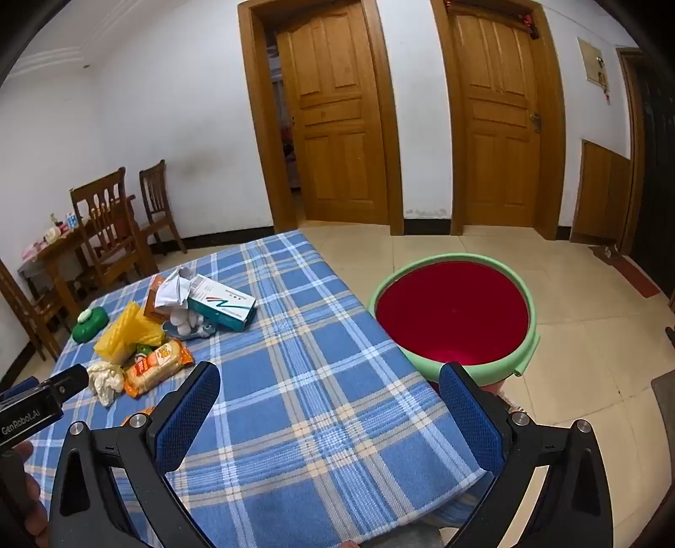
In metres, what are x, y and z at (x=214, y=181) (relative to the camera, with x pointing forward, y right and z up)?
(1.834, -0.950, 0.870)

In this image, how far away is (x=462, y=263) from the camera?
1.321 feet

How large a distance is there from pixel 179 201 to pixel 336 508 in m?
2.482

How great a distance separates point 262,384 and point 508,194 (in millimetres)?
2230

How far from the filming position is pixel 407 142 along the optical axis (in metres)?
1.450

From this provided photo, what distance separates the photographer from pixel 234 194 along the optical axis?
74.21 inches

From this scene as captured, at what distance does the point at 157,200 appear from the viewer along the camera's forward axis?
1.915 m

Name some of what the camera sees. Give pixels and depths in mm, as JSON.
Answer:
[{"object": "basin", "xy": [454, 312], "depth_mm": 460}]

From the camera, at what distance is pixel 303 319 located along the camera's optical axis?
0.994ft

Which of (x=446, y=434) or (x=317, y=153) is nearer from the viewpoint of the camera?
(x=446, y=434)

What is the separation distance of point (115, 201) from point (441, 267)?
1.699 meters

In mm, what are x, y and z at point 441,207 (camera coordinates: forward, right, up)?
(1659, 768, 569)

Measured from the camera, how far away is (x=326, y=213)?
7.215 ft

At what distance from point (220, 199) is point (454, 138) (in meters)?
1.832

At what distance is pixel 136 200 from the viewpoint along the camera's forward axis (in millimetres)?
1995

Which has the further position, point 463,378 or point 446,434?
point 446,434

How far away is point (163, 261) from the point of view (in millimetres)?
2123

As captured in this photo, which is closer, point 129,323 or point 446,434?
point 446,434
